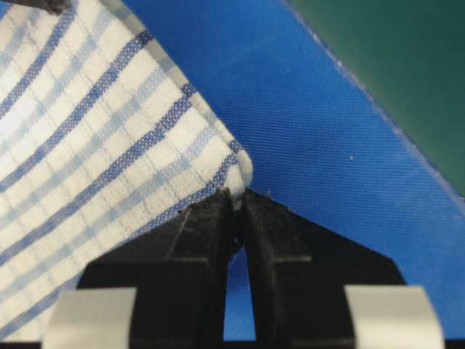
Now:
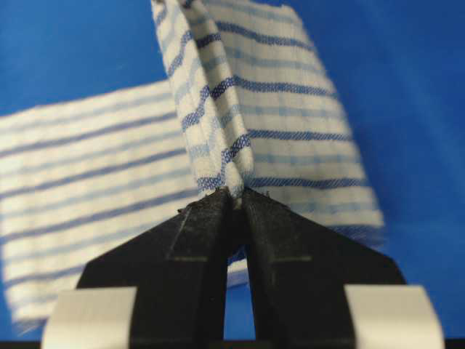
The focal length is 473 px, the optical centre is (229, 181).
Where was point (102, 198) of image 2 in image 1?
out of view
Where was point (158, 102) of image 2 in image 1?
out of view
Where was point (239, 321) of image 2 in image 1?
out of view
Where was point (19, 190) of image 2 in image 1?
out of view
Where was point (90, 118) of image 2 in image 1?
out of view
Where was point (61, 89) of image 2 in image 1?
out of view
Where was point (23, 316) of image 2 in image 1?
out of view
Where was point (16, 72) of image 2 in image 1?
out of view
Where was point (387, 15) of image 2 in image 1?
out of view
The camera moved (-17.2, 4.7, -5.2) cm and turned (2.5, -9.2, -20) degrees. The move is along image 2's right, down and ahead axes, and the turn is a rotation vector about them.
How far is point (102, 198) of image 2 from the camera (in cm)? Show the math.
In image 1: out of view, so can't triangulate
Estimated depth ≈ 27.3 cm
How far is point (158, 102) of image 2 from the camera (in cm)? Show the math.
In image 1: out of view, so can't triangulate
Estimated depth ≈ 28.7 cm
